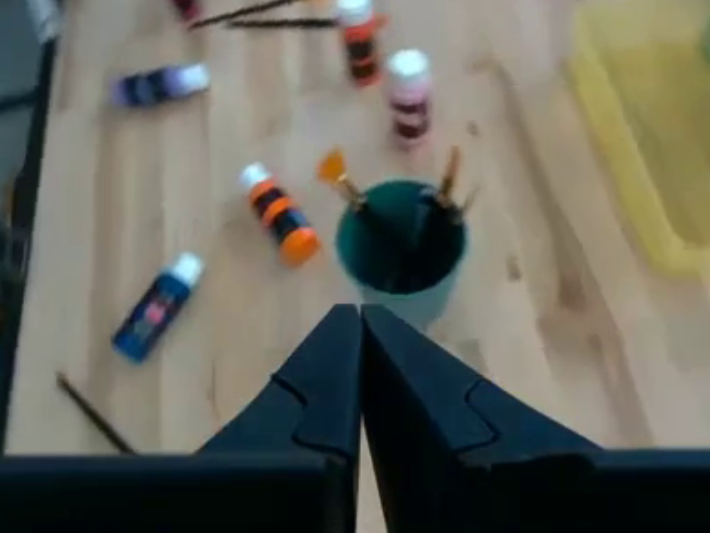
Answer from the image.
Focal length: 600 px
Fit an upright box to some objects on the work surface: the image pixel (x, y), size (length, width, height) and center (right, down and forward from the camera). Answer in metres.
- pink paint bottle: [408, 70]; [0.033, 0.026, 0.099]; [0.048, -0.143, 0.519] m
- blue paint bottle: [168, 293]; [0.098, 0.028, 0.032]; [-0.163, 0.037, 0.504] m
- orange paint bottle: [275, 210]; [0.103, 0.035, 0.032]; [-0.068, -0.045, 0.527] m
- purple paint bottle: [144, 90]; [0.099, 0.025, 0.031]; [-0.202, -0.185, 0.606] m

